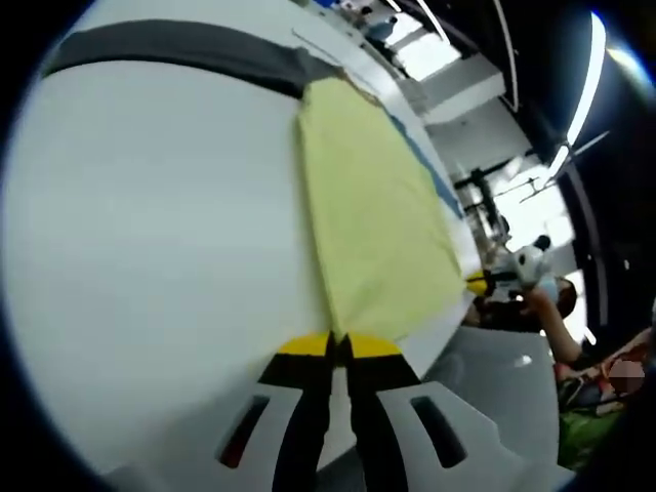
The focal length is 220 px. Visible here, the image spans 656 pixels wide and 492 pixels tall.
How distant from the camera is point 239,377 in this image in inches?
3.04

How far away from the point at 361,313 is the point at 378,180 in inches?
5.98

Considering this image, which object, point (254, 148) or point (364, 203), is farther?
point (364, 203)

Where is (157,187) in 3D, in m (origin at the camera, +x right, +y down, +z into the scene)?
(-0.087, -0.026, 0.076)

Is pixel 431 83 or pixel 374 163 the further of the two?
pixel 431 83

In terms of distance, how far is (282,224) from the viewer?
0.415 ft

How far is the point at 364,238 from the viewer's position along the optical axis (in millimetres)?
178

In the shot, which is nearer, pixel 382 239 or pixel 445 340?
pixel 382 239

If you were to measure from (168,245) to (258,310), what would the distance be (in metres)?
0.053

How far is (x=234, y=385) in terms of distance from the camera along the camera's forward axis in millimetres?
74

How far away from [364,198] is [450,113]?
14.725 feet

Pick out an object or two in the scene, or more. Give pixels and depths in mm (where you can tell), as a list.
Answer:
- garment [374,210]: 206 mm
- grey strip [185,50]

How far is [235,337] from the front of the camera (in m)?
0.084

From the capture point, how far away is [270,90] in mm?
162

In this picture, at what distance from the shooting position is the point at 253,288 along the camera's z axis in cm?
10.0

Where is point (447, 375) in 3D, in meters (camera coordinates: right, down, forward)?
(0.144, 0.175, 0.216)

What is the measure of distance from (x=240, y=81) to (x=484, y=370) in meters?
0.421

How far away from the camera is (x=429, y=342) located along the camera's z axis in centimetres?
20.8
